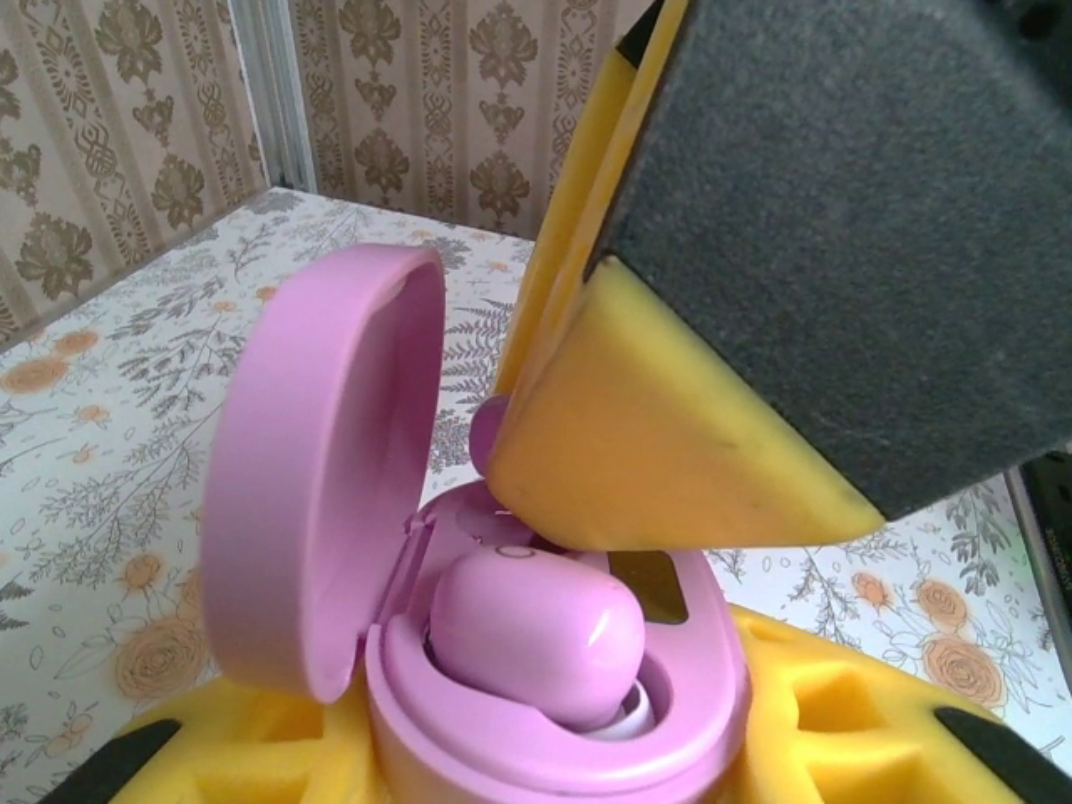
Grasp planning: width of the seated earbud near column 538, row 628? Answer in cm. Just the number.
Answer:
1.4
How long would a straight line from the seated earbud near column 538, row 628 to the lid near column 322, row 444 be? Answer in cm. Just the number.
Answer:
2.5
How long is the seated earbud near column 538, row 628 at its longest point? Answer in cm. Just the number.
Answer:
2.0
